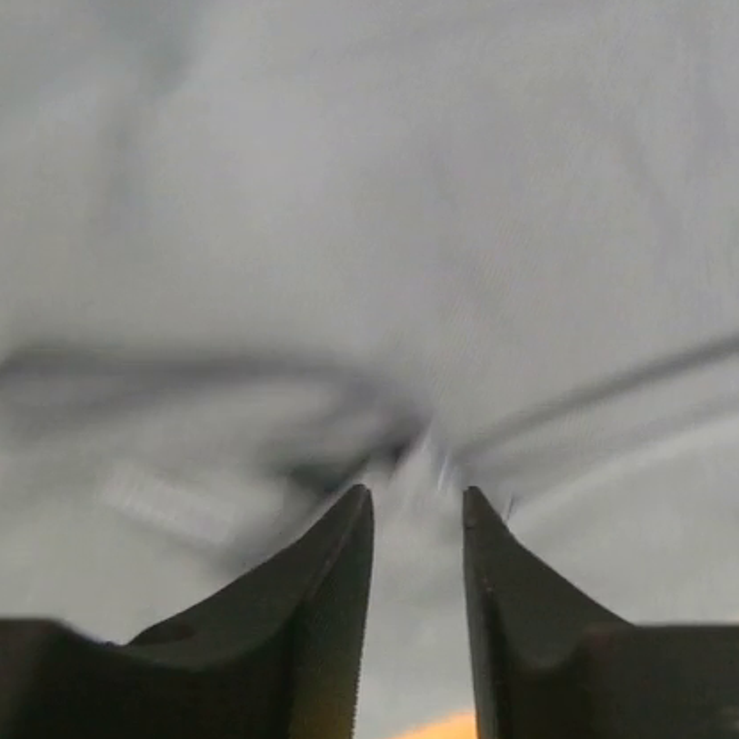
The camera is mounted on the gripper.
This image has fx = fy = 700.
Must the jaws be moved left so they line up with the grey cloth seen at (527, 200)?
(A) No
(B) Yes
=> (A) No
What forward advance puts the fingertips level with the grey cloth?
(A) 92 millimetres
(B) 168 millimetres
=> (A) 92 millimetres
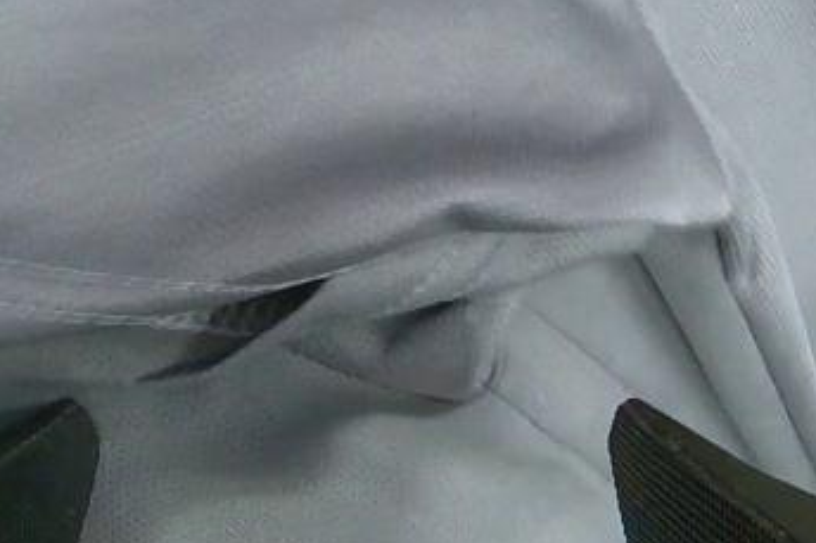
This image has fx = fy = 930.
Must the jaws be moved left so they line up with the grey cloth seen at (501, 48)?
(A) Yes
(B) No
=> (B) No
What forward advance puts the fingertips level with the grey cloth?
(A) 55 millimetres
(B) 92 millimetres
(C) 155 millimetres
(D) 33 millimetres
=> (A) 55 millimetres
